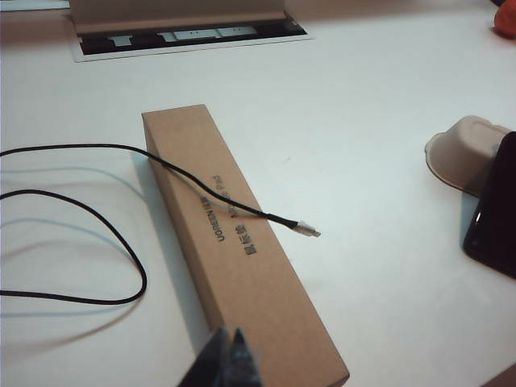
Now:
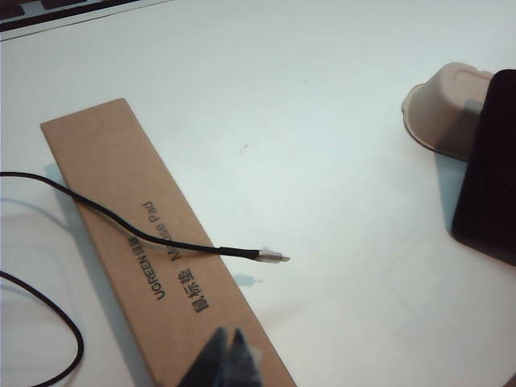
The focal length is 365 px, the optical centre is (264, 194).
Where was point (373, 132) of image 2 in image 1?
[398, 164]
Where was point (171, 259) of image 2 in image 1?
[231, 216]
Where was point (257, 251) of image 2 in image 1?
[296, 223]
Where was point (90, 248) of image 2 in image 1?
[159, 215]
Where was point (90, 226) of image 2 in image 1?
[173, 185]
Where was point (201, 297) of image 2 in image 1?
[251, 245]
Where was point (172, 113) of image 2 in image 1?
[233, 128]
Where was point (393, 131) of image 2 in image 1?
[415, 165]
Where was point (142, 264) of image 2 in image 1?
[209, 216]
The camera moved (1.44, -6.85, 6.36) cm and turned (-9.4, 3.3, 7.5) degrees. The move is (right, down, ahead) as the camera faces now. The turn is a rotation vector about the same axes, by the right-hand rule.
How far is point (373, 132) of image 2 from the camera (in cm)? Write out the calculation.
Match in image 1: (398, 164)
Lens distortion: small
With the camera's turn undone = (398, 164) rotated by (9.4, -3.3, -7.5) degrees = (369, 87)
Shift in y = 87 − 132 = -45 px
Pixels from centre = 87 − 194 = -107 px
Depth = (focal length × move down − pixels from centre × move ahead) / shift = (365 × (-6.85) − (-107) × 6.36) / (-45) = (-2500.25 − (-680.52)) / (-45) = -1819.73 / (-45) = 40.4 cm
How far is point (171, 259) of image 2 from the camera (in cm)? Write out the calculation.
Match in image 1: (231, 216)
Lens distortion: small
With the camera's turn undone = (231, 216) rotated by (9.4, -3.3, -7.5) degrees = (209, 162)
Shift in y = 162 − 259 = -97 px
Pixels from centre = 162 − 194 = -32 px
Depth = (focal length × move down − pixels from centre × move ahead) / shift = (365 × (-6.85) − (-32) × 6.36) / (-97) = (-2500.25 − (-203.52)) / (-97) = -2296.73 / (-97) = 23.7 cm
